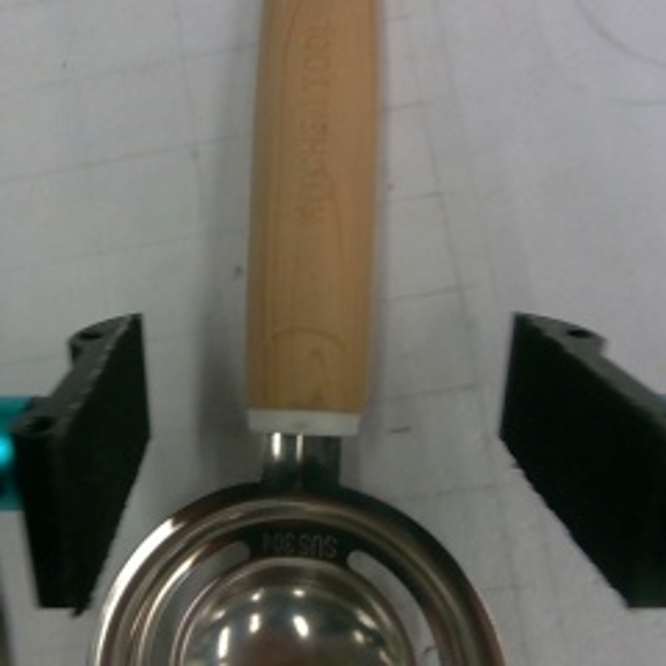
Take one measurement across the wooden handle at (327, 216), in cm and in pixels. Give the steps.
Actual span ≈ 2.1 cm
Opposite edges: (254, 214), (373, 218)
Span in the image = √((373 − 254)² + (218 − 214)²) = 119 px
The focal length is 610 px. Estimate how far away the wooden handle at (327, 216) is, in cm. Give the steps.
Distance = focal length × actual span ÷ span in the image = 610 × 2.1 ÷ 119 = 10.8 cm
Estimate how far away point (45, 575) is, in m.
0.068
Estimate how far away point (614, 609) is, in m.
0.112
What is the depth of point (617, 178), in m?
0.119
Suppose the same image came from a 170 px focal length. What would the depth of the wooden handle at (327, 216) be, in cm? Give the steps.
Distance = focal length × actual span ÷ span in the image = 170 × 2.1 ÷ 119 = 3.0 cm
